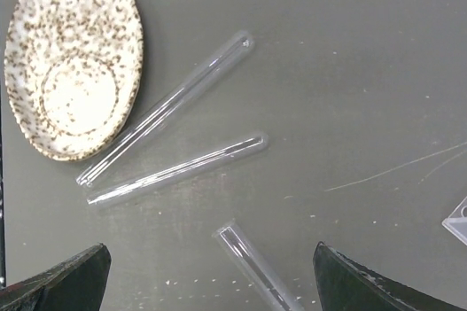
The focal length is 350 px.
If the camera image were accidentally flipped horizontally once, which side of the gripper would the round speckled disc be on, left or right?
right
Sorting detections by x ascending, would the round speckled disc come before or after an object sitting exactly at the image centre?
before
